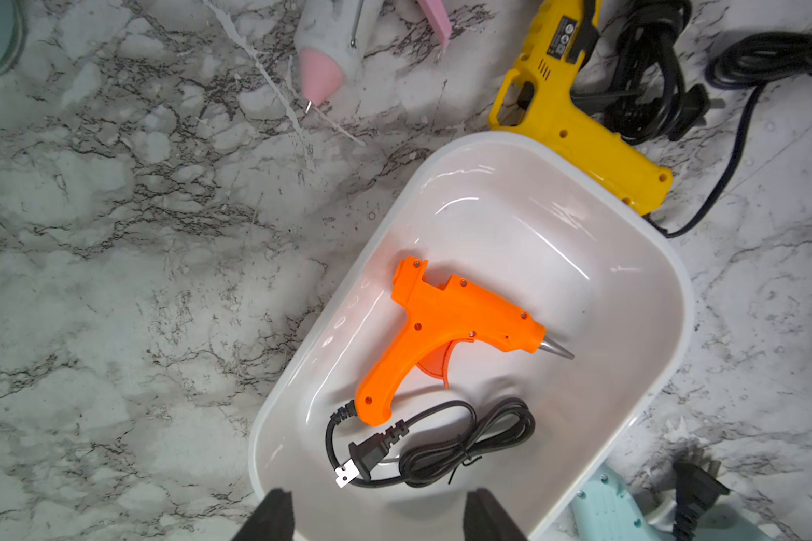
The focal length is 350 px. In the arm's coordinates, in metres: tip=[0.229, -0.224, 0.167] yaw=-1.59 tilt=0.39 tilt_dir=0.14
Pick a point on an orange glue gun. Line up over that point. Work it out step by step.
Orange glue gun: at (456, 312)
Spot straight below the gripper: (385, 374)
Offset right in the picture ≈ 0.044 m
Offset up in the picture ≈ 0.038 m
Picture right, in the arm's axes = (cos(yaw), sin(yaw)) = (cos(-1.59), sin(-1.59)) = (-0.019, -1.000)
Picture up, in the arm's axes = (-sin(yaw), cos(yaw)) = (1.000, -0.019)
Move = offset right × picture right + offset up × picture up = 0.044 × (-0.019, -1.000) + 0.038 × (1.000, -0.019) = (0.037, -0.045) m
New position = tip + move = (0.229, -0.224) + (0.037, -0.045) = (0.266, -0.269) m
Distance to move = √(0.037² + (-0.045)²) = 0.058 m
Lined up before moving (within 0.02 m)? 0.058 ≥ 0.02, so no
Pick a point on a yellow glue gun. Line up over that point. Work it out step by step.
Yellow glue gun: at (563, 36)
Spot straight below the gripper: (385, 374)
Offset right in the picture ≈ 0.097 m
Offset up in the picture ≈ 0.181 m
Picture right, in the arm's axes = (cos(yaw), sin(yaw)) = (cos(-1.59), sin(-1.59)) = (-0.019, -1.000)
Picture up, in the arm's axes = (-sin(yaw), cos(yaw)) = (1.000, -0.019)
Move = offset right × picture right + offset up × picture up = 0.097 × (-0.019, -1.000) + 0.181 × (1.000, -0.019) = (0.179, -0.100) m
New position = tip + move = (0.229, -0.224) + (0.179, -0.100) = (0.408, -0.324) m
Distance to move = √(0.179² + (-0.100)²) = 0.205 m
Lined up before moving (within 0.02 m)? 0.205 ≥ 0.02, so no
